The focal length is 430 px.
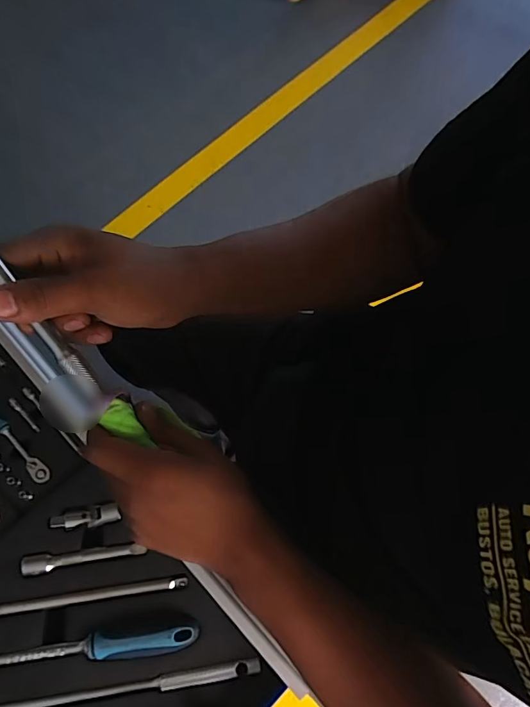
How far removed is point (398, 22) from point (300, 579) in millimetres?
2308

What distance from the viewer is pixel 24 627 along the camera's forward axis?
0.389 meters

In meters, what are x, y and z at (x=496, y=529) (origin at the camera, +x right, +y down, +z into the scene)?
(0.115, 0.087, 0.211)

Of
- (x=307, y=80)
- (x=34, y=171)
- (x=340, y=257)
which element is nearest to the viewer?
(x=340, y=257)

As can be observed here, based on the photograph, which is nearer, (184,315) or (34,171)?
(184,315)

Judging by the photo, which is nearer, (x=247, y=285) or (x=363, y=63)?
(x=247, y=285)

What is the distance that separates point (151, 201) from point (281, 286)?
55.77 inches

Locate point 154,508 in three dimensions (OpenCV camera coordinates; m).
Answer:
(-0.073, 0.102, 0.272)

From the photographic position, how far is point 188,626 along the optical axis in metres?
0.396

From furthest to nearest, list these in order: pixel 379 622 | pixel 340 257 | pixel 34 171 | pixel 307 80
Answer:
1. pixel 34 171
2. pixel 307 80
3. pixel 340 257
4. pixel 379 622

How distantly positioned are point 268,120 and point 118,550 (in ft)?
5.505

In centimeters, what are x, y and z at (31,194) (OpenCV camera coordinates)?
(-108.7, -73.2, 200.5)

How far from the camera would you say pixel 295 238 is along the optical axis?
0.360 metres

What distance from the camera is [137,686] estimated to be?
38.3 cm

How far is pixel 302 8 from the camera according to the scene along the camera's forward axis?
188.3 cm

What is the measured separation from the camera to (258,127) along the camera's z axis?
1.679 metres

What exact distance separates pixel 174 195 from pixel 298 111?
0.606m

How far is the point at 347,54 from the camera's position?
72.40 inches

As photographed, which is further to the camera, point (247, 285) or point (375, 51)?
point (375, 51)

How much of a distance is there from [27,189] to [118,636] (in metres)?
2.124

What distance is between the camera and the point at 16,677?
14.79 inches

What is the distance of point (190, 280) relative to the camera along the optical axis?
0.312m

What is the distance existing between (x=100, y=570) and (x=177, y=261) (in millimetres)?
319
